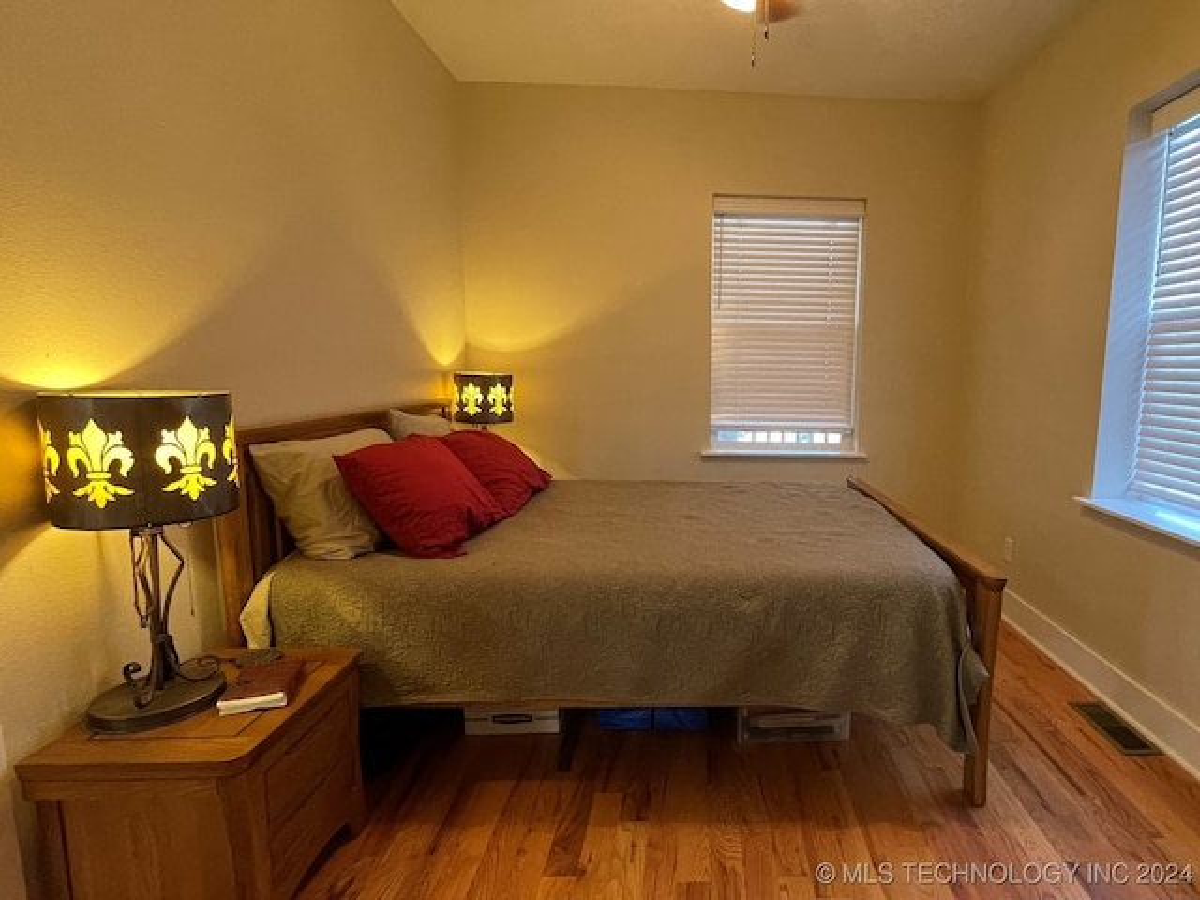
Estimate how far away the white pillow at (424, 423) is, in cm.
245.5
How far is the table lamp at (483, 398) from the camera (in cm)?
300.4
